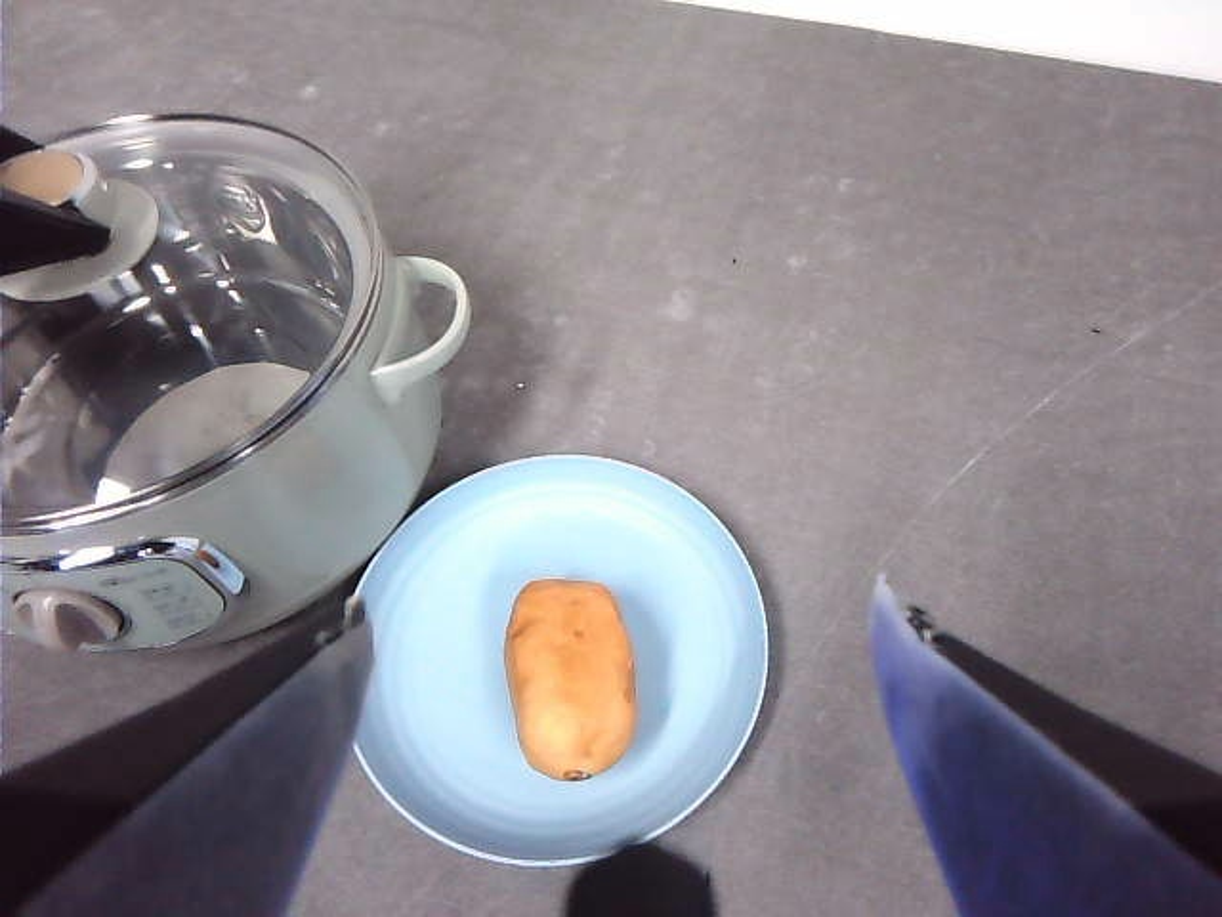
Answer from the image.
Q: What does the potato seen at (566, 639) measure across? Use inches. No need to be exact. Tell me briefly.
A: About 2 in, judging by the image.
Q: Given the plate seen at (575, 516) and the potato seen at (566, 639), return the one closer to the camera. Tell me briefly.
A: Should be the potato.
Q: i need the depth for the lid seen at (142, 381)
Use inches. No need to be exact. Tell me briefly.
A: About 19 in from the camera.
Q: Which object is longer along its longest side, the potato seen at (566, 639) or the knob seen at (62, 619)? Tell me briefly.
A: Probably the potato.
